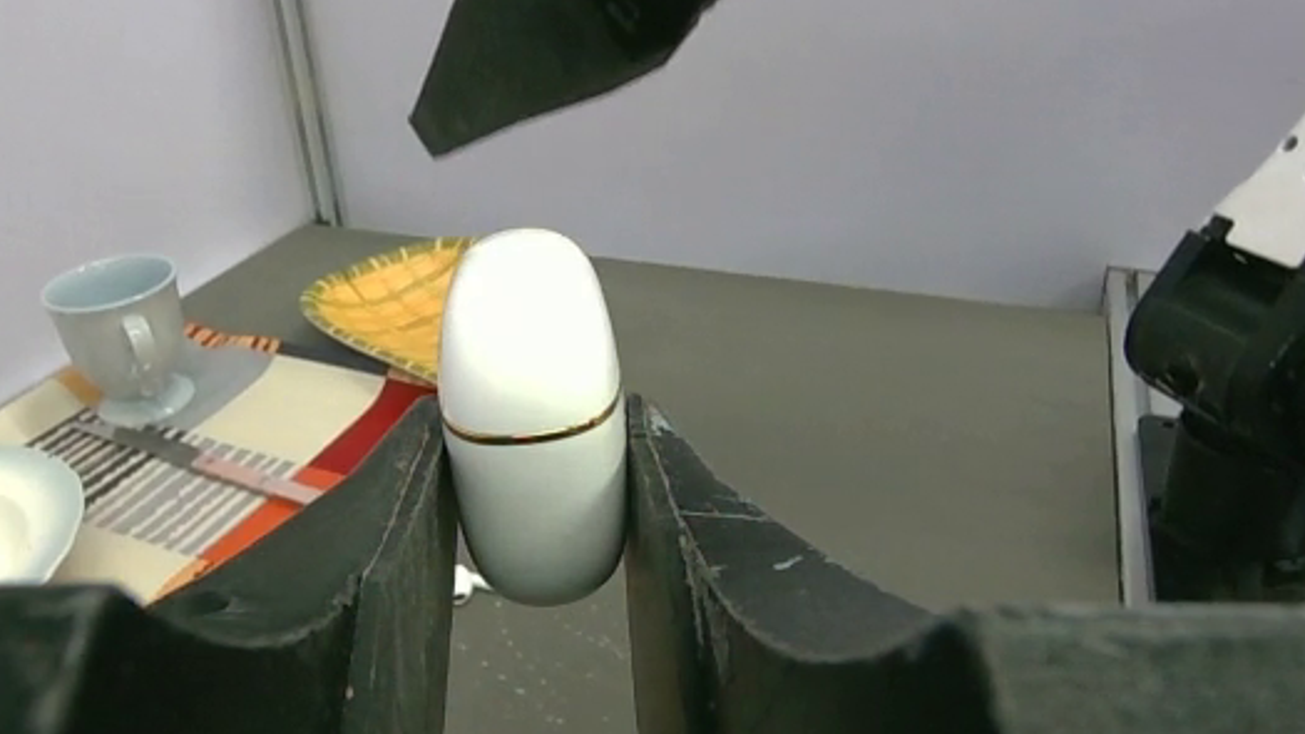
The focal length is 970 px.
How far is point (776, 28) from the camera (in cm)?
74.8
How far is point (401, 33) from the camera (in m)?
0.902
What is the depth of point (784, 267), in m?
0.831
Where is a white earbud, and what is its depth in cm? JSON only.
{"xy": [530, 371], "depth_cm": 11.2}
